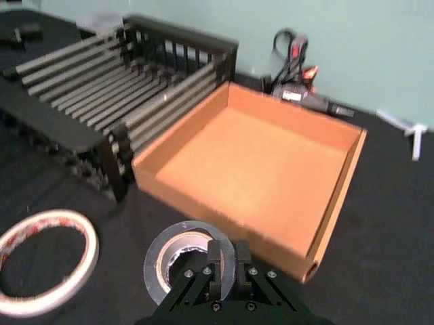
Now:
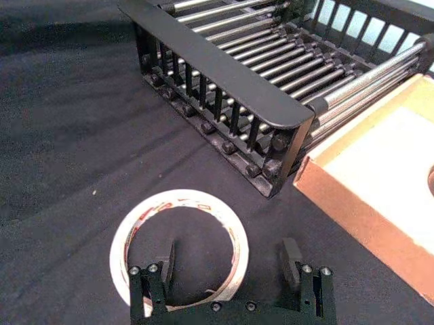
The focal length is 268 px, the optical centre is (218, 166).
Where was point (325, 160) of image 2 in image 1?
[157, 162]
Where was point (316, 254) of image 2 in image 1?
[152, 231]
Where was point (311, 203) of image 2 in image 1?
[151, 196]
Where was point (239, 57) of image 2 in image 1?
[94, 95]
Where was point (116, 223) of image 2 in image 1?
out of view
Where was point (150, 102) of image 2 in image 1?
[17, 151]
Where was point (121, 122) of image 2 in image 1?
out of view
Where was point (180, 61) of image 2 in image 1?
hidden
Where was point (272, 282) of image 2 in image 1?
[118, 259]
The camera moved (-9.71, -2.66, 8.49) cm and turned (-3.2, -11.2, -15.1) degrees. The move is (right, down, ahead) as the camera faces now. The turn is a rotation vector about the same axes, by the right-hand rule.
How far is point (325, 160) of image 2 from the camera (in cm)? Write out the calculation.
Same point in image 1: (157, 162)
Lens distortion: small
With the camera's turn undone = (157, 162) rotated by (3.2, 11.2, 15.1) degrees = (215, 139)
Disparity in x = 215 - 325 = -110 px
Pixels from centre = 215 - 218 = -3 px
Depth = (focal length · move right - pixels from centre · move ahead) / disparity = (268 · (-9.71) - (-3) · 8.49) / (-110) = (-2602.28 - (-25.47)) / (-110) = -2576.81 / (-110) = 23.4 cm
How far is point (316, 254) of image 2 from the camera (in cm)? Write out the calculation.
Same point in image 1: (152, 231)
Lens distortion: small
With the camera's turn undone = (152, 231) rotated by (3.2, 11.2, 15.1) degrees = (194, 202)
Disparity in x = 194 - 316 = -122 px
Pixels from centre = 194 - 218 = -24 px
Depth = (focal length · move right - pixels from centre · move ahead) / disparity = (268 · (-9.71) - (-24) · 8.49) / (-122) = (-2602.28 - (-203.76)) / (-122) = -2398.52 / (-122) = 19.7 cm
